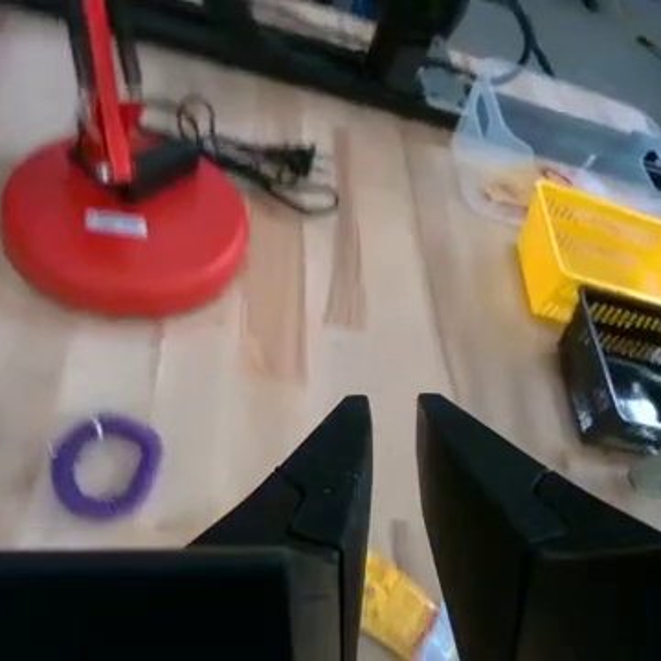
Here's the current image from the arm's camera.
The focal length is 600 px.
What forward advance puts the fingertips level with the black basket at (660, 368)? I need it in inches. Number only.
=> 13.5
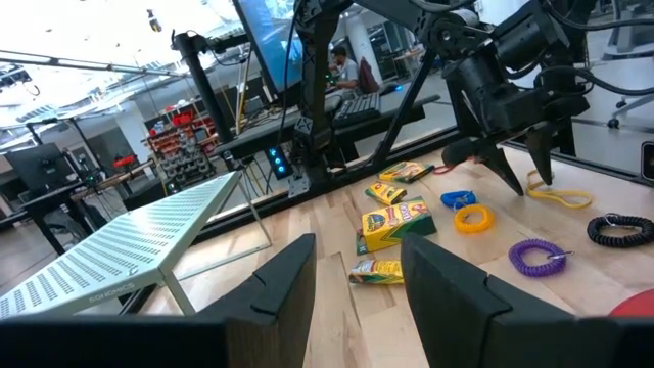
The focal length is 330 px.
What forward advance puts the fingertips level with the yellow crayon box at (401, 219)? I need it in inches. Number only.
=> 12.7
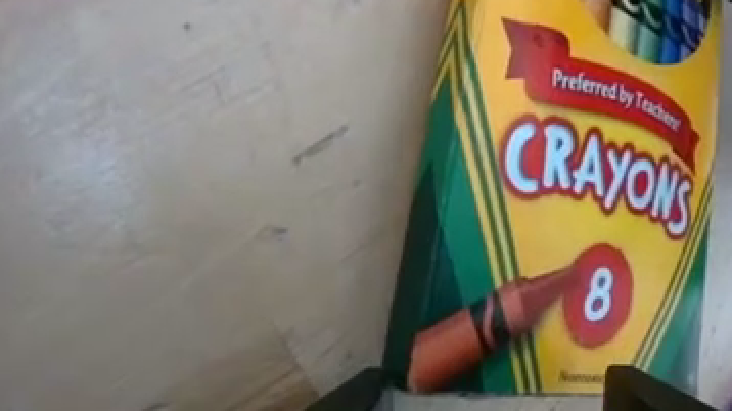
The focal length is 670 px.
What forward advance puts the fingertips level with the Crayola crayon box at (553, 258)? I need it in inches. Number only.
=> 0.3
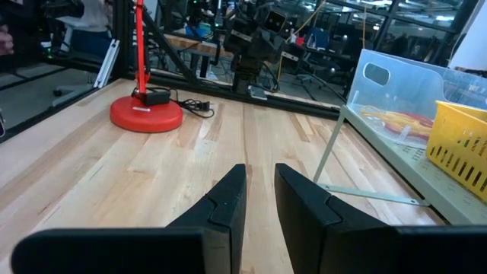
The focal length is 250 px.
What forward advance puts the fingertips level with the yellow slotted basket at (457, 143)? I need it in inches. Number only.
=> 4.7
